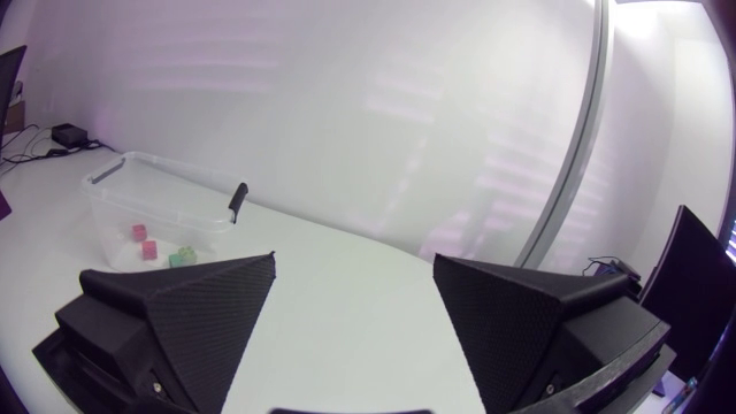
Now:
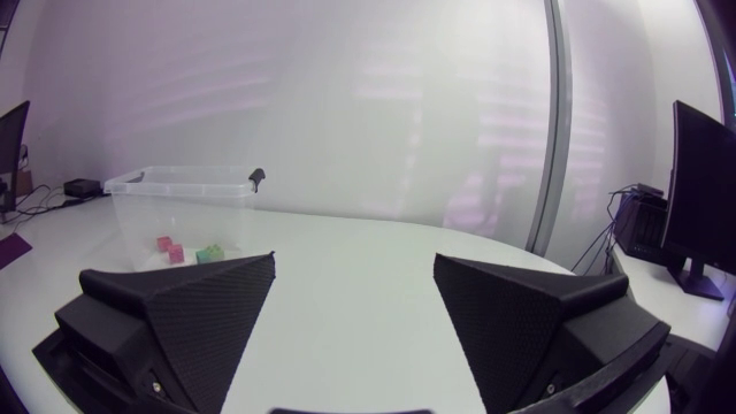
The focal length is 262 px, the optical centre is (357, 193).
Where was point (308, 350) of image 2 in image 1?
[266, 385]
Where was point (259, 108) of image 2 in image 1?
[259, 95]
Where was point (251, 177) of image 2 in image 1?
[231, 205]
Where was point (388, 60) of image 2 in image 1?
[407, 75]
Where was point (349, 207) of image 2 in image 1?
[330, 216]
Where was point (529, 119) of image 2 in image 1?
[535, 170]
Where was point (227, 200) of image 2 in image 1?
[203, 231]
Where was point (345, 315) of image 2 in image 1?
[304, 353]
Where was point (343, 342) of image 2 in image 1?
[298, 382]
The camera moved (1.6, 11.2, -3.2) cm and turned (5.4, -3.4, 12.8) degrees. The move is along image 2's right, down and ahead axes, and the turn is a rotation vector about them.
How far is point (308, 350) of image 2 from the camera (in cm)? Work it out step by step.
Same point in image 1: (266, 385)
Lens distortion: too large to triangulate
Estimated depth ≈ 28.2 cm
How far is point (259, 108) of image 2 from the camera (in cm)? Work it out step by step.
Same point in image 1: (259, 95)
Lens distortion: too large to triangulate
Estimated depth ≈ 74.2 cm
